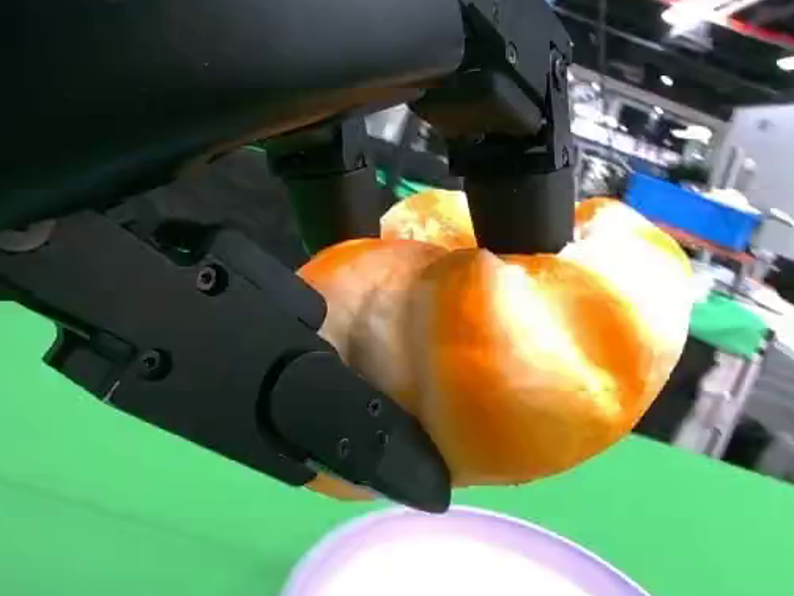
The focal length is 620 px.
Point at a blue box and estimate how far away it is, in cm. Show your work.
Position in the image: (662, 201)
Edge pixels: (627, 190), (751, 235)
Size in pixels = sqrt((751 - 627)^2 + (235 - 190)^2) = 132 px
True size: about 23.5 cm
Distance = focal length * true size / size in pixels = 620 * 23.5 / 132 = 110.4 cm
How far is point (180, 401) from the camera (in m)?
0.082
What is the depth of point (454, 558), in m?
0.315
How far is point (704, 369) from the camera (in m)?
1.041
